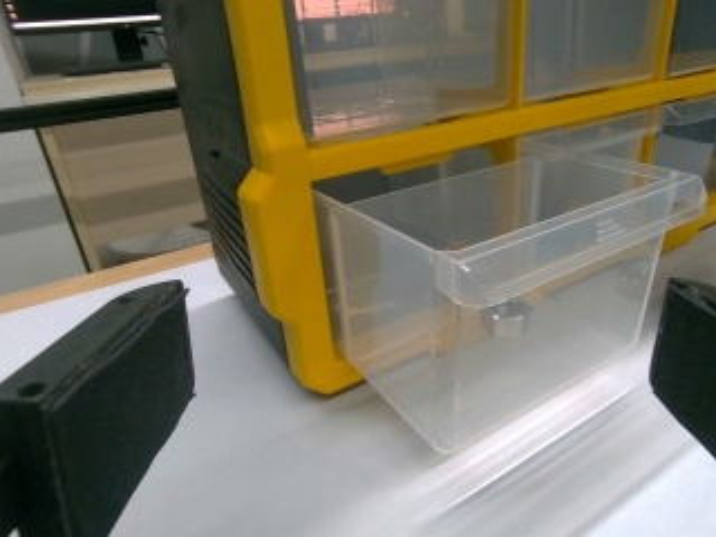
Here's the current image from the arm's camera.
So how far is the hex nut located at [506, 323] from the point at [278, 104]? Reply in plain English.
About 0.11 meters, straight-line.
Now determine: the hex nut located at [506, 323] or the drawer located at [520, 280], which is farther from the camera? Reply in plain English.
It would be the hex nut.
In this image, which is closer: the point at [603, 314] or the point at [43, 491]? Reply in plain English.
That would be the point at [43, 491].
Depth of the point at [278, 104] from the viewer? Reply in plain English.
It's roughly 0.17 meters from the lens.
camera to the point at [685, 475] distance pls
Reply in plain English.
It's 0.18 meters away.
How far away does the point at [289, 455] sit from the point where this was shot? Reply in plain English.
About 0.21 meters from the camera.
